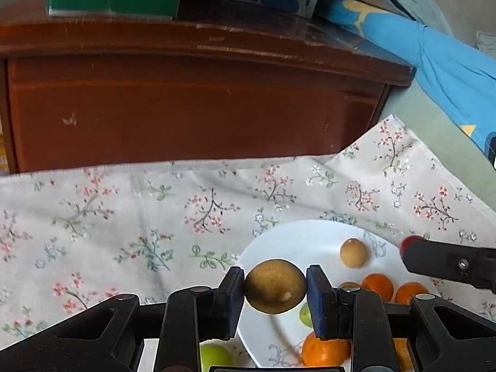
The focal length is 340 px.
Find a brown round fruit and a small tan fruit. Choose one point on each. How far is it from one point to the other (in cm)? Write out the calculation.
Brown round fruit: at (274, 287), depth ≈ 14.1 cm
Small tan fruit: at (354, 252), depth ≈ 31.6 cm
Gap in the image plane ≈ 7.5 cm
Depth gap = 31.6 - 14.1 = 17.5 cm
Distance = √(gap in the image plane² + depth gap²) = √(7.5² + 17.5²) = 19.0 cm
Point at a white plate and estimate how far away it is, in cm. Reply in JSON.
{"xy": [300, 242], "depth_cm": 32.7}
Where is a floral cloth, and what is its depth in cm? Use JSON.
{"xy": [93, 224], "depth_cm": 27.8}
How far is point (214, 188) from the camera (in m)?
0.352
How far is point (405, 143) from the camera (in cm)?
40.6
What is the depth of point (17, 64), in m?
0.216
